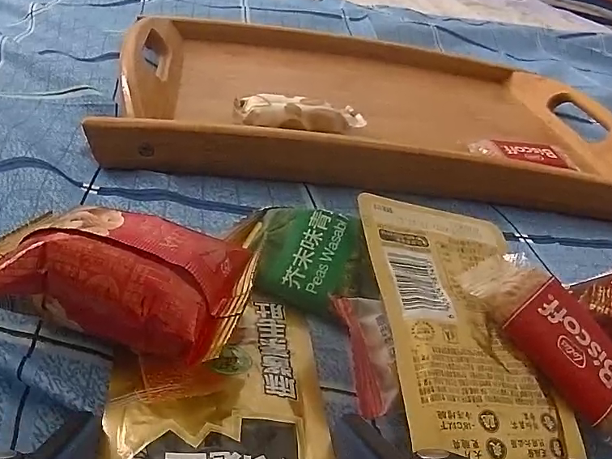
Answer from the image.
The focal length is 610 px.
Q: Is it correct to say that the green pea packet at (305,256) sits nearer to the camera than the pale wrapped sweet?
A: yes
Q: With view-space z negative in front of the camera, would the green pea packet at (305,256) or the pale wrapped sweet have a z of greater magnitude? Answer the pale wrapped sweet or the green pea packet at (305,256).
A: the pale wrapped sweet
Q: After a vertical flip (top swapped with bottom), which half of the image would the puffy red bag at (110,289) be in, left or right?
A: left
